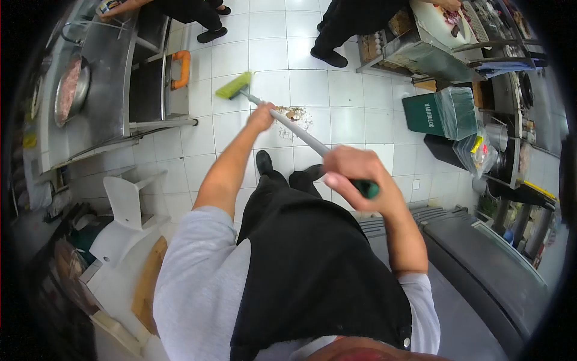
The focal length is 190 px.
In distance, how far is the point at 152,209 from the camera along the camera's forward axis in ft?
4.736

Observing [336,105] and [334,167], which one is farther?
[336,105]

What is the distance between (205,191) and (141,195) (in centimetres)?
169.0

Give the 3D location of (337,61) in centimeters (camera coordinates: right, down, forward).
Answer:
(36.2, -94.8, 120.9)

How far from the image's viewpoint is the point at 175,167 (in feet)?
4.441

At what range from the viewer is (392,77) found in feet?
4.270

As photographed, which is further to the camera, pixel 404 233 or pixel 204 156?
pixel 204 156

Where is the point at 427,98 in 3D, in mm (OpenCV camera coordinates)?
(1025, -624, 1005)

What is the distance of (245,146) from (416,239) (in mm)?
455

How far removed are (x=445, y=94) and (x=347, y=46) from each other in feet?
2.863

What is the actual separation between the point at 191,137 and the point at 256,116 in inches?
39.67

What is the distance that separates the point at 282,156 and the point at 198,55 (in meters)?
1.138

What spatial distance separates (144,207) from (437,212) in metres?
2.921

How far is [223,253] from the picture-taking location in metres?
0.225

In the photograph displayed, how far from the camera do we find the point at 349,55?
3.969ft

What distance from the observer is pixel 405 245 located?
29.4cm

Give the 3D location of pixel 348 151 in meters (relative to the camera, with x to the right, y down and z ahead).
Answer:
(0.085, -0.045, 0.264)

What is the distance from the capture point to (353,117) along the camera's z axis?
4.558 feet

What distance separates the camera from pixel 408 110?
131.8 cm

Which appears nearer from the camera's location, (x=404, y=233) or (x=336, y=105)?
(x=404, y=233)

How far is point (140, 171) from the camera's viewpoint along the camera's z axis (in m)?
1.379
